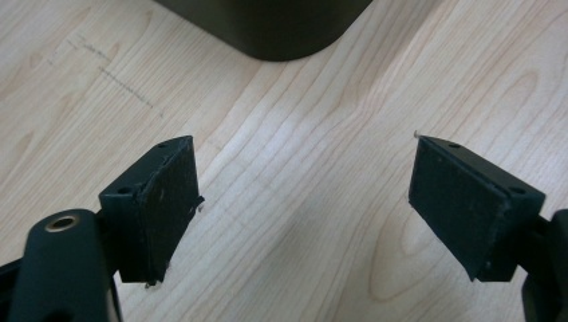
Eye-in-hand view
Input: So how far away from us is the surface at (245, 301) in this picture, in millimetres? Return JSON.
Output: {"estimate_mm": 128}
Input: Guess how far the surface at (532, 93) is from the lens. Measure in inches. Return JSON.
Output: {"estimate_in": 5.3}
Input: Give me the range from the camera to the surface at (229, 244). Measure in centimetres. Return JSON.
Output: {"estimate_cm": 13.8}
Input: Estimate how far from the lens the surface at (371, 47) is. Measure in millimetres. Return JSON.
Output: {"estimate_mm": 159}
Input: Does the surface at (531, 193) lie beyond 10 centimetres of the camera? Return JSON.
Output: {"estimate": false}
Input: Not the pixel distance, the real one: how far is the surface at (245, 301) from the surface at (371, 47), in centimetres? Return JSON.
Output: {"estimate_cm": 14.3}
